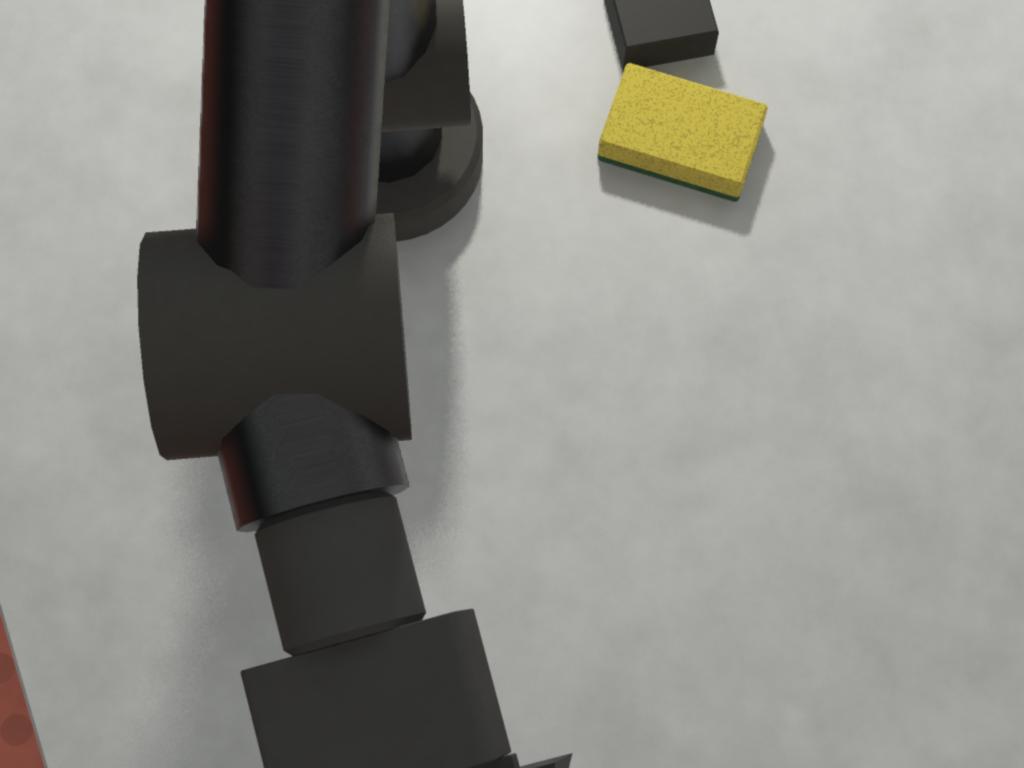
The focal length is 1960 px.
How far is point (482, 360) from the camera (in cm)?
115.5
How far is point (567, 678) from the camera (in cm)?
109.0
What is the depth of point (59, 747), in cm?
107.3
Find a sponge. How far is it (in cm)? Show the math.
Location: (681, 132)
Endpoints: (610, 110), (753, 154)
Size in pixels = sqrt((753 - 610)^2 + (154 - 110)^2) = 150 px
Real size ≈ 9.1 cm
Depth = focal length * real size / size in pixels = 1960 * 9.1 / 150 = 118.9 cm
